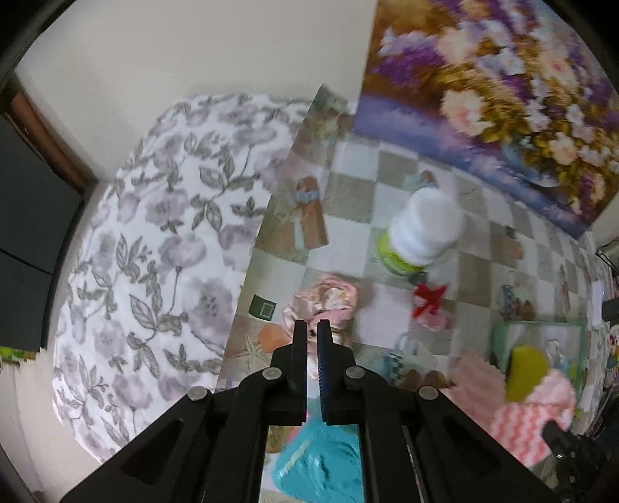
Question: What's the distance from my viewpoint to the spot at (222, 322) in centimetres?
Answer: about 23.2 centimeters

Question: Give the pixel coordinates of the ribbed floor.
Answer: I can't see the ribbed floor here.

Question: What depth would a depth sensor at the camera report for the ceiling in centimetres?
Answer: I can't see the ceiling here.

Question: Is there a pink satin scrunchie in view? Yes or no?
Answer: yes

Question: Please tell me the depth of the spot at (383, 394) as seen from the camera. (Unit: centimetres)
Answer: about 6.7 centimeters

